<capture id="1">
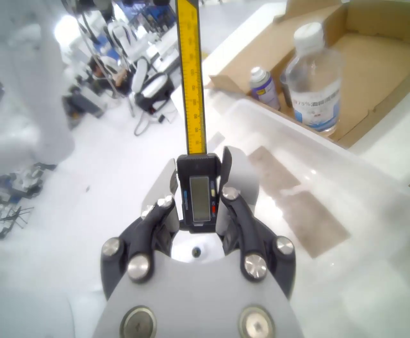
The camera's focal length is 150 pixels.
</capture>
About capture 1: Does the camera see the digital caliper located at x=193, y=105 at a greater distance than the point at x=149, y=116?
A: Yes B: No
B
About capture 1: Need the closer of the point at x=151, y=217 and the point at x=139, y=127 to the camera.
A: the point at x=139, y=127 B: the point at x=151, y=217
B
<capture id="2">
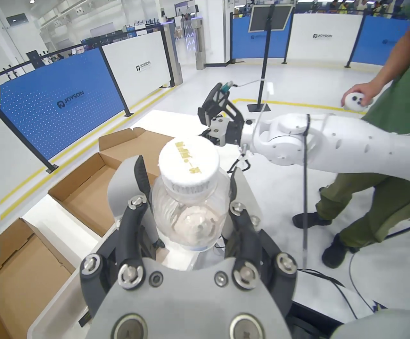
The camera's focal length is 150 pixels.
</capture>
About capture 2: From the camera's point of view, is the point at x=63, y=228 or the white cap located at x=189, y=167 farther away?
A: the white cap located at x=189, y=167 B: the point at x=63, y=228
B
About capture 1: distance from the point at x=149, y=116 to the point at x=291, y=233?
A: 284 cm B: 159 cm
A
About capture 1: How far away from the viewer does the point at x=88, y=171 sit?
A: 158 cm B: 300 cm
B
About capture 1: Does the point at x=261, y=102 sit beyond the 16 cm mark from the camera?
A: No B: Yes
B
